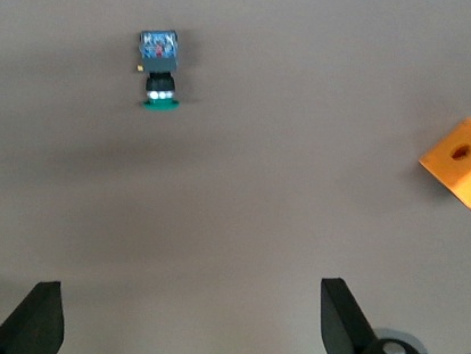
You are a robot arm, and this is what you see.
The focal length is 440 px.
On the wrist cam picture, the button at [157, 70] is away from where the fingers aim, vertically, by 8 centimetres up.
To center on the button at [157, 70], the arm must translate left.
Projected onto the approach axis, the distance from the fingertips to the button at [157, 70] comes to 28 centimetres.
